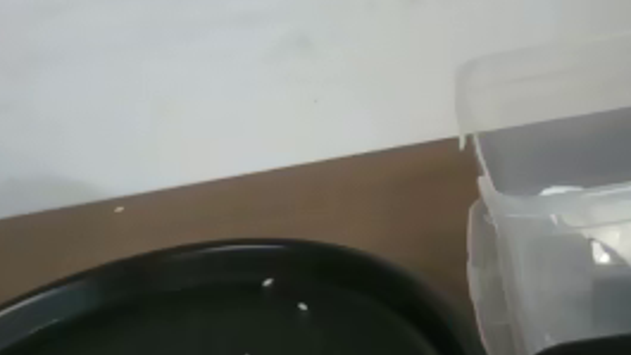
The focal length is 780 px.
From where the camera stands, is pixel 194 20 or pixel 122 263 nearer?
pixel 122 263

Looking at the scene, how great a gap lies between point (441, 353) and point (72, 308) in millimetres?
248

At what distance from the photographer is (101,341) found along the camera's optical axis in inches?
18.29

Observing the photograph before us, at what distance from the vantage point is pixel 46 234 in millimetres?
636

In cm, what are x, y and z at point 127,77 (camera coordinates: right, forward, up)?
(-14.4, 62.7, 7.7)

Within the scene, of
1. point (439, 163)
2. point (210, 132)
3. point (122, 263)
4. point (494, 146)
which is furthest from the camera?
point (210, 132)

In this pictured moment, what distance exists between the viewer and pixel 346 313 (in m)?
0.427

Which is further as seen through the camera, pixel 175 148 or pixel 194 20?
pixel 175 148

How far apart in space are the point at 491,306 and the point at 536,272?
9.8 centimetres

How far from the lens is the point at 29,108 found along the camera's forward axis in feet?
2.117

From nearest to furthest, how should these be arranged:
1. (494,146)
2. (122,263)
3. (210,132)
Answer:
1. (494,146)
2. (122,263)
3. (210,132)

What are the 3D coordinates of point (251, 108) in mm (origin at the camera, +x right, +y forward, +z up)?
(-49, 629, 54)

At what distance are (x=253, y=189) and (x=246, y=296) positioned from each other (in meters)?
0.163

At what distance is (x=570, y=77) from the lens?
0.449 m

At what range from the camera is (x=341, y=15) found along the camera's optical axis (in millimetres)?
592

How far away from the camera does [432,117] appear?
0.620 metres

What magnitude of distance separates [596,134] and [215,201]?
297 millimetres

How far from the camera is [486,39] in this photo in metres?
0.589

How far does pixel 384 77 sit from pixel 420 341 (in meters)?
0.276

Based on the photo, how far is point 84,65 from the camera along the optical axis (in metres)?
0.626

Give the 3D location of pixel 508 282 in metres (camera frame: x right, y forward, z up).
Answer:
(0.082, 0.320, -0.044)

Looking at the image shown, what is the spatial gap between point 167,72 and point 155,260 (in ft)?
0.587

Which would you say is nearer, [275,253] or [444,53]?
[275,253]
